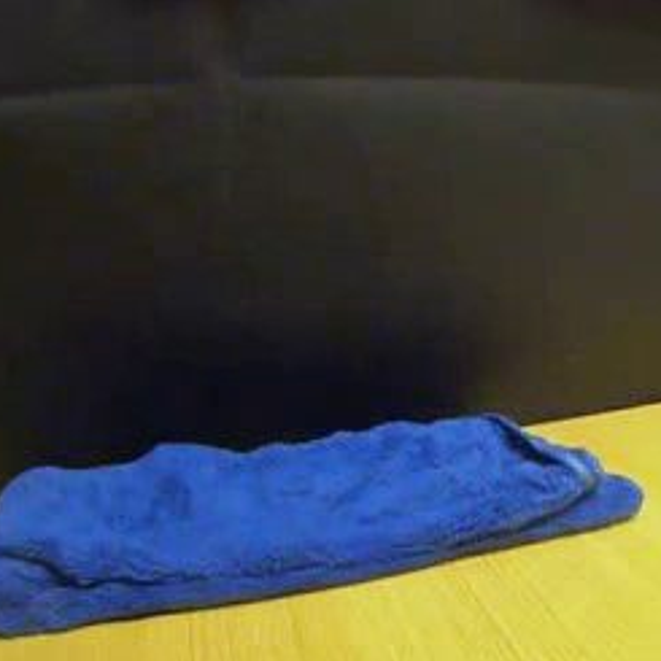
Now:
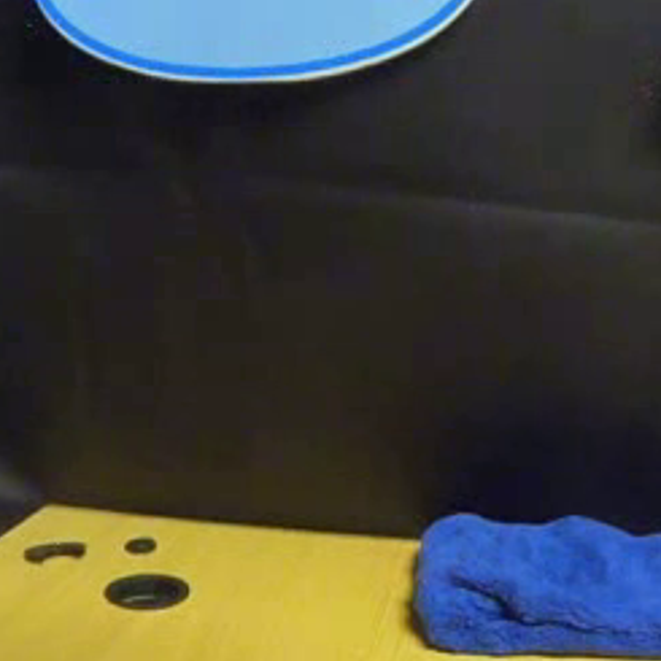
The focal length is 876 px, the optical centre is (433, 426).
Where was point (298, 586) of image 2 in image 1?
out of view
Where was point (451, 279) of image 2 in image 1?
out of view
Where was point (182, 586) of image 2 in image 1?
out of view
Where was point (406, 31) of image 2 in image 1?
out of view
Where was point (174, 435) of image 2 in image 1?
out of view
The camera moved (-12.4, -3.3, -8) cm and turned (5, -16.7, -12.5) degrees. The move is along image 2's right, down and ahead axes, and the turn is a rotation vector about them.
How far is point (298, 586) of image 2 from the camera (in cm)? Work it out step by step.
Match in image 1: out of view, so can't triangulate
Depth by eye: about 56.6 cm
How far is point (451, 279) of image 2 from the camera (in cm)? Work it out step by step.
Match in image 1: out of view, so can't triangulate
Depth by eye: about 54.6 cm
